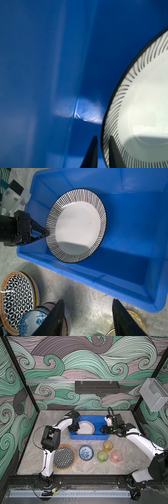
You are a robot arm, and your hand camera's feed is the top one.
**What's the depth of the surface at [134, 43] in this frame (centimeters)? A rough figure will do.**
Roughly 10 centimeters

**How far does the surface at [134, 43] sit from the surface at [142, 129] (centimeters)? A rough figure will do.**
Roughly 10 centimeters

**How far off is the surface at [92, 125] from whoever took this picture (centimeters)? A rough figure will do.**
Roughly 13 centimeters

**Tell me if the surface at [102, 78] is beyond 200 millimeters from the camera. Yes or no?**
No

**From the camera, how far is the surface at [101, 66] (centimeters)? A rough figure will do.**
Roughly 11 centimeters

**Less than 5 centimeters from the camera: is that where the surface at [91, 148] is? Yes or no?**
No

